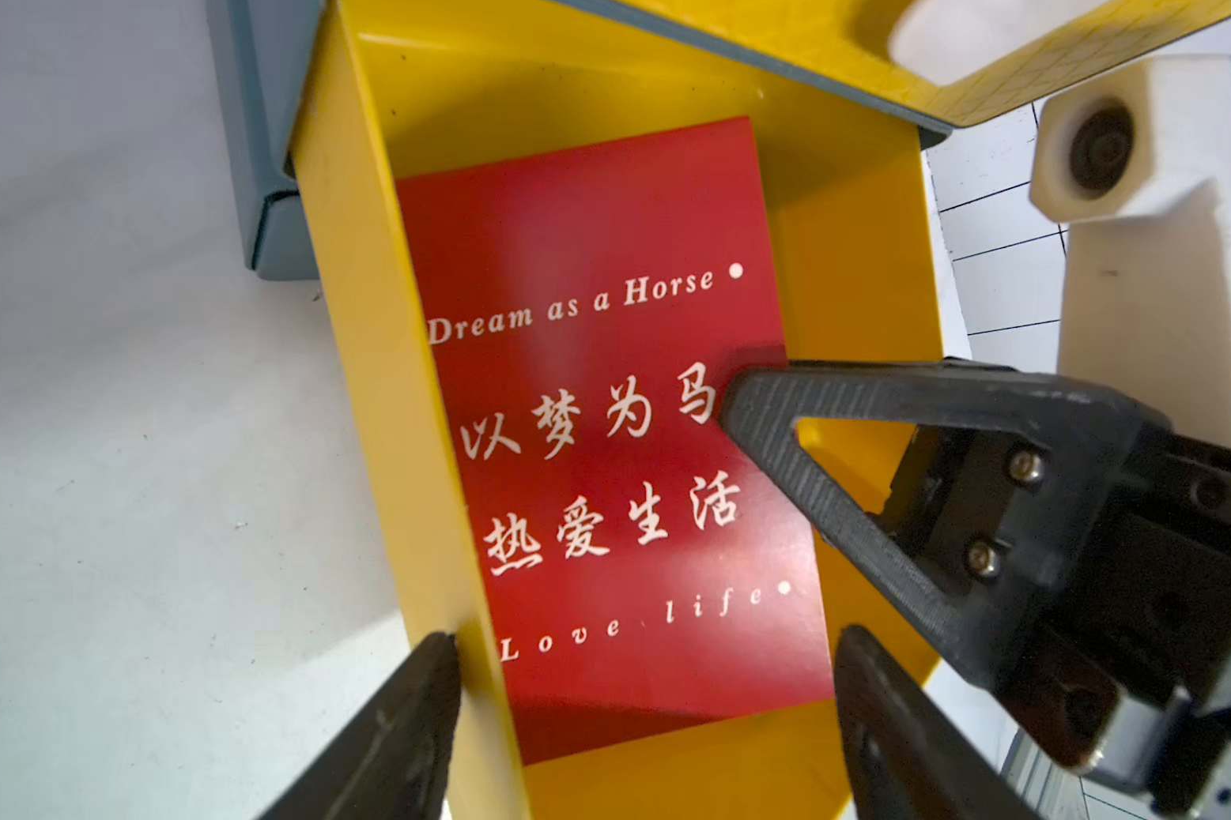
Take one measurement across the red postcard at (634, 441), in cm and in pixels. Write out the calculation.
Actual size ≈ 13.4 cm
Edges: (571, 149), (696, 723)
Apparent size = √((696 − 571)² + (723 − 149)²) = 587 px
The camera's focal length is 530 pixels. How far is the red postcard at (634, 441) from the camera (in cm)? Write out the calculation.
Distance from the camera = focal length × actual size ÷ apparent size = 530 × 13.4 ÷ 587 = 12.1 cm
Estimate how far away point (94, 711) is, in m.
0.137
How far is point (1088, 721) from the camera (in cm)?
9.7
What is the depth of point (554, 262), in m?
0.124
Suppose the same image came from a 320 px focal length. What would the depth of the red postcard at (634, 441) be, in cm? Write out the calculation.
Distance from the camera = focal length × actual size ÷ apparent size = 320 × 13.4 ÷ 587 = 7.3 cm
